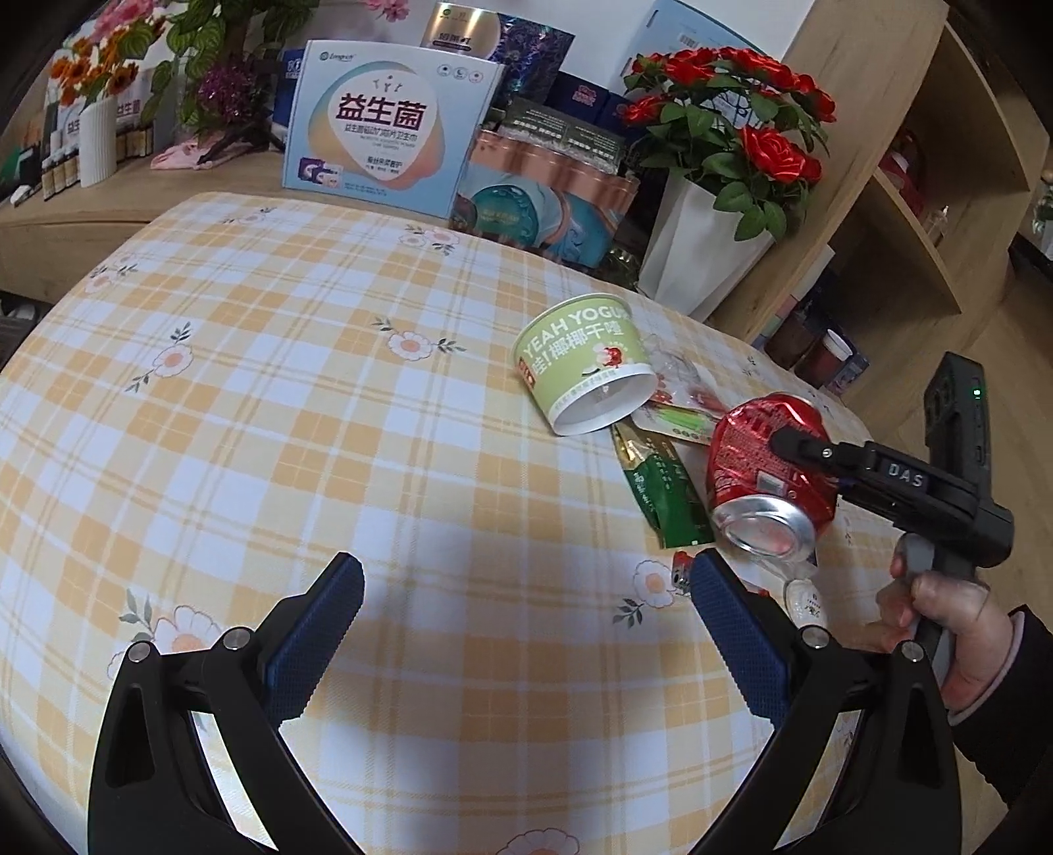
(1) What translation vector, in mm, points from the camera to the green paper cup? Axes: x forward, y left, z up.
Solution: [214, -31, 39]
